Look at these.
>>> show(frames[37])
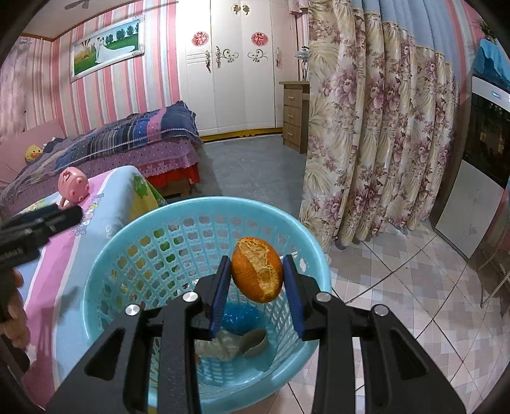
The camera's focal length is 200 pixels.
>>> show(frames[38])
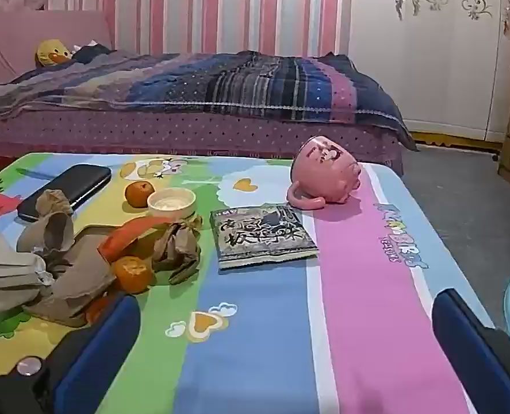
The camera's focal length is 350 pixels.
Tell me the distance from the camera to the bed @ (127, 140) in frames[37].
The bed @ (127, 140) in frames[37] lies at roughly 89.9 centimetres from the camera.
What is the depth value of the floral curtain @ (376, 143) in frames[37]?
The floral curtain @ (376, 143) in frames[37] is at a depth of 52.2 centimetres.
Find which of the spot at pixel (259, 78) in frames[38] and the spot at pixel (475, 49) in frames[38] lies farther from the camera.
Looking at the spot at pixel (259, 78) in frames[38] and the spot at pixel (475, 49) in frames[38], the one further back is the spot at pixel (475, 49) in frames[38].
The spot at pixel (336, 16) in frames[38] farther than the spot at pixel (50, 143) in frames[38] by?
Taking the spot at pixel (50, 143) in frames[38] as the reference, the spot at pixel (336, 16) in frames[38] is farther away by 136.8 centimetres.
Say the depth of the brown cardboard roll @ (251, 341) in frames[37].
The distance from the camera to the brown cardboard roll @ (251, 341) in frames[37] is 25.8 centimetres.
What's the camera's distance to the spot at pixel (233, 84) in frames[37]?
Seen from the camera, the spot at pixel (233, 84) in frames[37] lies at a depth of 209.0 centimetres.
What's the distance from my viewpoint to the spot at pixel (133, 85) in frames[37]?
The camera is separated from the spot at pixel (133, 85) in frames[37] by 205.5 centimetres.
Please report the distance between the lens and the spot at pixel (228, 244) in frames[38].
The camera sees the spot at pixel (228, 244) in frames[38] at a depth of 35.8 centimetres.
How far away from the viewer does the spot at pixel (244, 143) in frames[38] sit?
From the lens, the spot at pixel (244, 143) in frames[38] is about 122.3 centimetres away.
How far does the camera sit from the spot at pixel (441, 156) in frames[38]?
From the lens, the spot at pixel (441, 156) in frames[38] is about 221.1 centimetres away.
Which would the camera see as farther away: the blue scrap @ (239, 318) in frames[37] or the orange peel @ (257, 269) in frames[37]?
When the blue scrap @ (239, 318) in frames[37] and the orange peel @ (257, 269) in frames[37] are compared by camera distance, the farther is the blue scrap.
